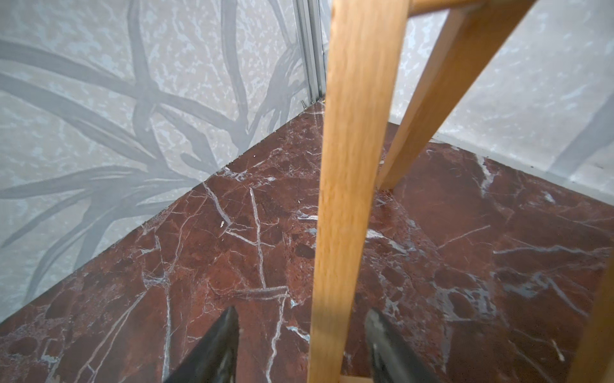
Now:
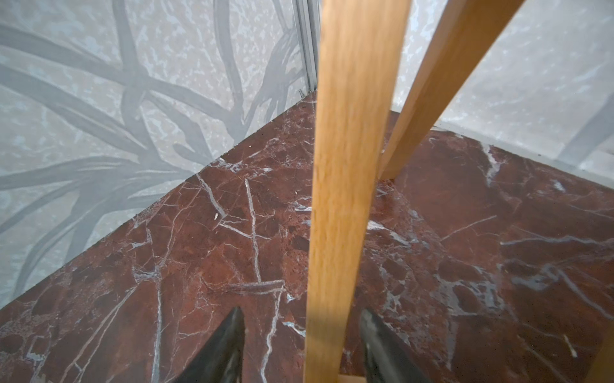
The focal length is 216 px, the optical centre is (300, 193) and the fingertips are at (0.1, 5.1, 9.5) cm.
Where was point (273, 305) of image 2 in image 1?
[277, 311]
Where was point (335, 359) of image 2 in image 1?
[338, 360]
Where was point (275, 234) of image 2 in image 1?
[279, 241]
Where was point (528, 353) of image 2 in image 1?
[518, 357]
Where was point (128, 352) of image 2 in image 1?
[139, 354]
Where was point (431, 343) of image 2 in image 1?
[428, 347]
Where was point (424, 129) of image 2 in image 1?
[422, 141]
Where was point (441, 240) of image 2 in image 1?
[437, 248]
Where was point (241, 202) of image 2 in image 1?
[246, 210]
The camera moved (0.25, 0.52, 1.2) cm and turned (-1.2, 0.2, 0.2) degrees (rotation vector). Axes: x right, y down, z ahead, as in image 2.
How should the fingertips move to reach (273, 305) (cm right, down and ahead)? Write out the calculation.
In image 1: (277, 311)
Lens distortion: small
Corrected for the turn = (277, 311) rotated by (1.2, -0.2, -0.2) degrees = (277, 305)
Disparity in x = 277 − 273 = 4 px, too small to triangulate
Depth by eye ≈ 19.8 cm
Right of the camera ≈ -2.4 cm
Down from the camera ≈ 9.7 cm
From the fingertips = (right, down, depth) − fingertips = (-2.4, 9.7, 19.8) − (0.1, 5.1, 9.5) = (-2.5, 4.6, 10.3) cm
Is that point where the fingertips would close? no
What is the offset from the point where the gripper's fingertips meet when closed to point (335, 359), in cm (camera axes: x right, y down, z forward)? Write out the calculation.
In image 1: (338, 360)
Lens distortion: small
Corrected for the turn = (338, 360) rotated by (1.2, -0.2, -0.2) degrees = (337, 353)
Disparity in y = 353 − 359 = -6 px, too small to triangulate
Depth by eye ≈ 10.8 cm
Right of the camera ≈ 1.8 cm
Down from the camera ≈ 7.8 cm
From the fingertips = (right, down, depth) − fingertips = (1.8, 7.8, 10.8) − (0.1, 5.1, 9.5) = (1.7, 2.7, 1.3) cm
Is that point where the fingertips would close? no
